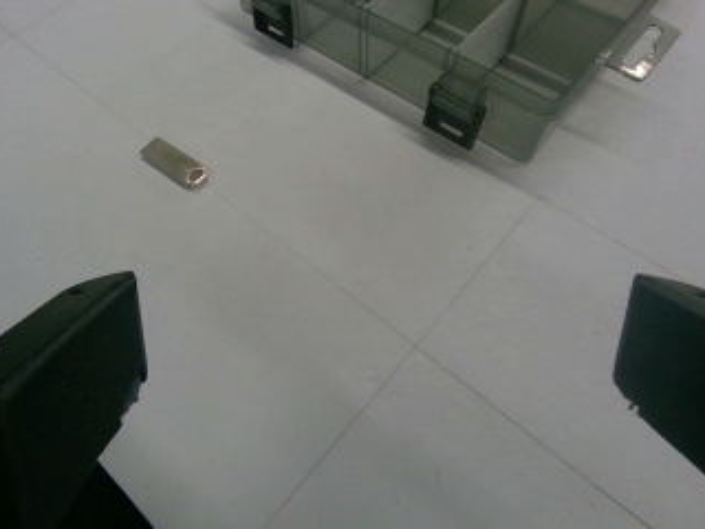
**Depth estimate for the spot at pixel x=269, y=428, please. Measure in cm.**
Around 17.5 centimetres.

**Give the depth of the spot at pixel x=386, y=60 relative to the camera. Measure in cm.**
23.2 centimetres from the camera.

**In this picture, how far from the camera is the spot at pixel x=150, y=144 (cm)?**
23.4 centimetres or so.

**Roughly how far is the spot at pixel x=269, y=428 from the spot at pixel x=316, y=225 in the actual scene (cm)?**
The distance is about 8.8 centimetres.

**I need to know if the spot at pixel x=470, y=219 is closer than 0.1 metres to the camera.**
no

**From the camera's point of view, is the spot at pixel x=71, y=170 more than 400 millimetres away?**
no

